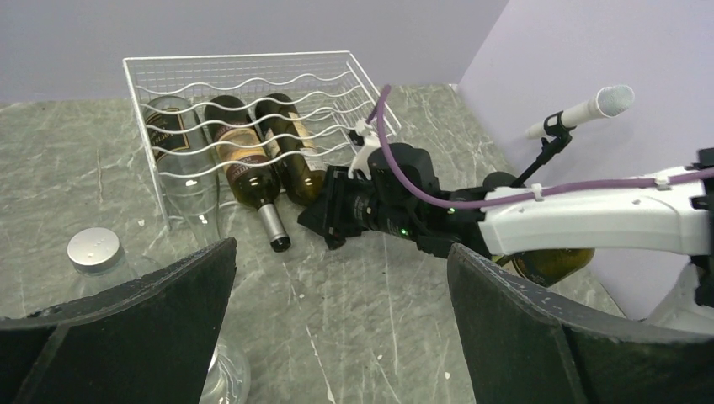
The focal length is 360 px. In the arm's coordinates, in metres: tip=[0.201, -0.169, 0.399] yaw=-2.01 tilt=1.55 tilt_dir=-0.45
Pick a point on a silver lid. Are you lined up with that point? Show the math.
Silver lid: pixel (95, 249)
Going straight down, the gripper lands at: (250, 403)
Gap right in the image ≈ -0.144 m
Gap up in the image ≈ 0.056 m
Image right, in the arm's axes = (cos(yaw), sin(yaw)) = (cos(-2.01), sin(-2.01)) = (-0.425, -0.905)
Image up, in the arm's axes = (-sin(yaw), cos(yaw)) = (0.905, -0.425)
Move = gap right × image right + gap up × image up = -0.144 × (-0.425, -0.905) + 0.056 × (0.905, -0.425) = (0.112, 0.107) m
Target = tip + move = (0.201, -0.169) + (0.112, 0.107) = (0.313, -0.062) m
Length of the move = √(0.112² + 0.107²) = 0.155 m
Lined up (within 0.02 m)? 0.155 ≥ 0.02, so no
